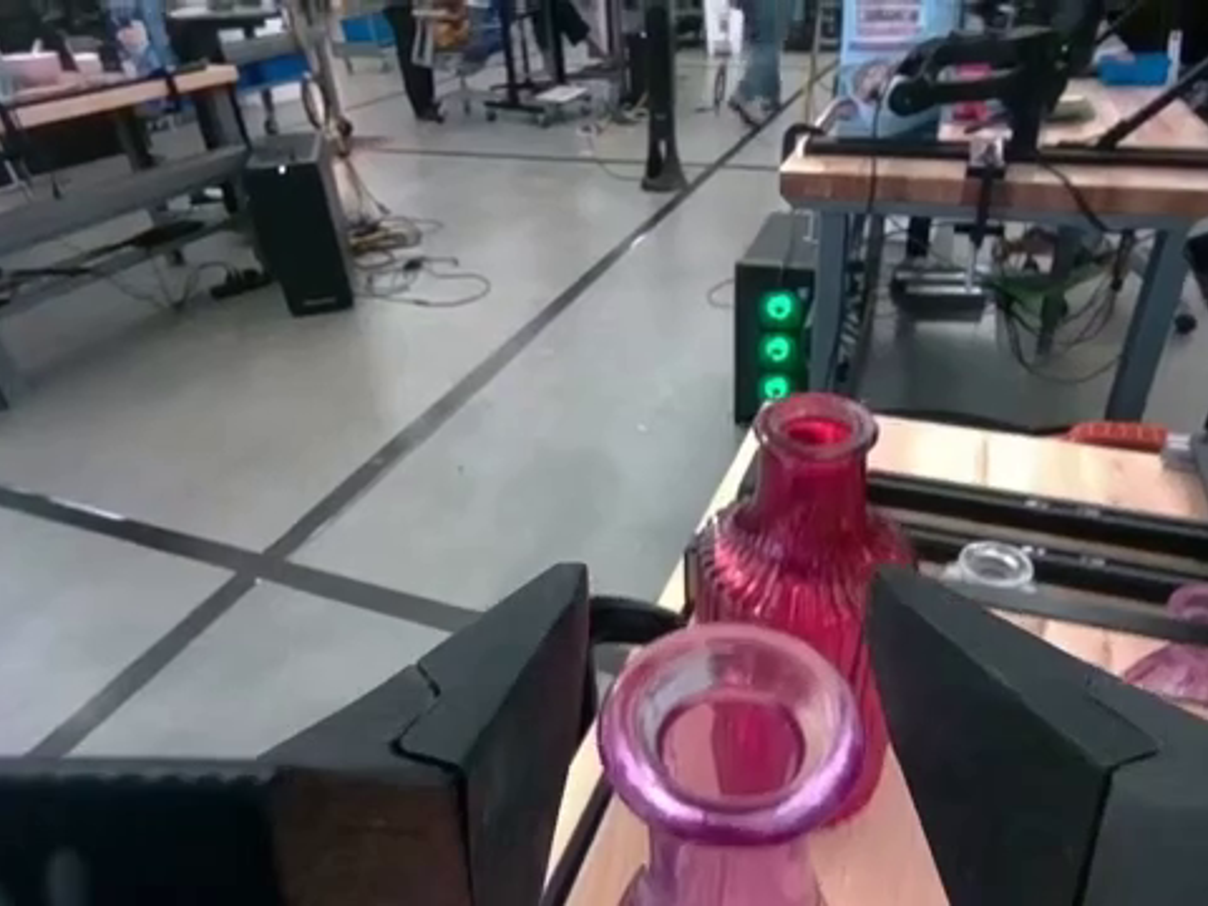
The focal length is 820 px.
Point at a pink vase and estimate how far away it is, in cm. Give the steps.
Position in the image: (728, 678)
Endpoints: (605, 765), (859, 765)
Apparent size = 859 - 605 = 254 px
Physical size ≈ 3.1 cm
Depth = focal length × physical size / apparent size = 820 × 3.1 / 254 = 10.0 cm
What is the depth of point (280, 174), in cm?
299.7
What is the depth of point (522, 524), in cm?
205.0
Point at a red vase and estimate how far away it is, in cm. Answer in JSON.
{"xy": [791, 549], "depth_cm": 20.3}
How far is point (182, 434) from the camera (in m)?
2.469
